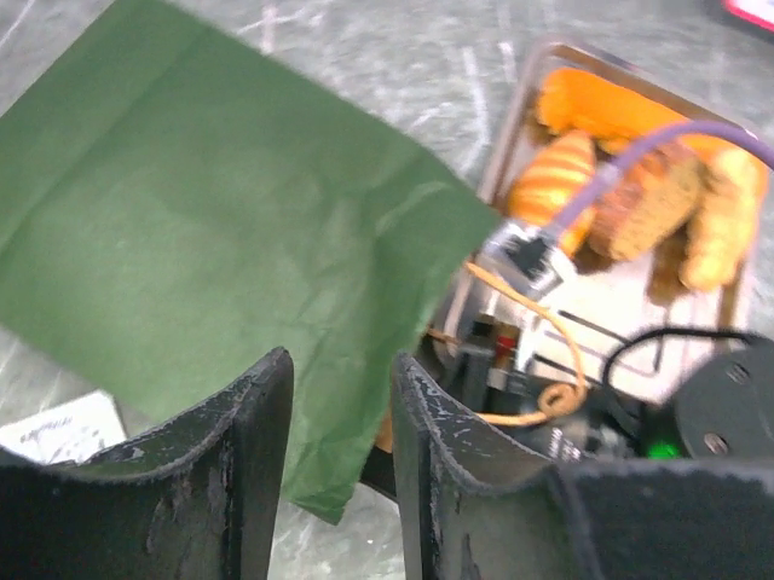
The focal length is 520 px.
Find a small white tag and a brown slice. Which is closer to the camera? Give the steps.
Small white tag: pixel (65, 434), depth: about 34.8 cm
Brown slice: pixel (646, 208), depth: about 41.0 cm
Comparison: 34.8 < 41.0
Closer: small white tag
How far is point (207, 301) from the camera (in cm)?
26.7
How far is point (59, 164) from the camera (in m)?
0.274
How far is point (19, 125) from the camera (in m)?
0.280
